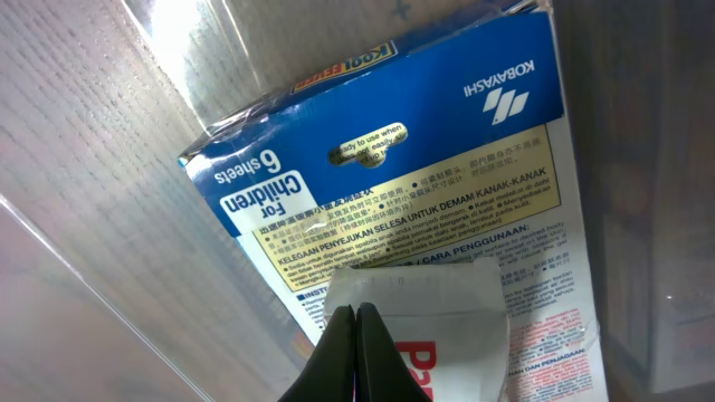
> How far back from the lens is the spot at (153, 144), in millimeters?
Around 129 millimeters
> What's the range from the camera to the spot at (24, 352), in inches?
Around 7.1 inches
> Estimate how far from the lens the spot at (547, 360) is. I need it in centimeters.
Around 13.9 centimeters
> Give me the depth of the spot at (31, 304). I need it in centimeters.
Around 16.5 centimeters
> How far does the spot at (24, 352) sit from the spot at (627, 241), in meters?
Around 0.289 meters
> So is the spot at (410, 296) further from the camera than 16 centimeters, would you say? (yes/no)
No
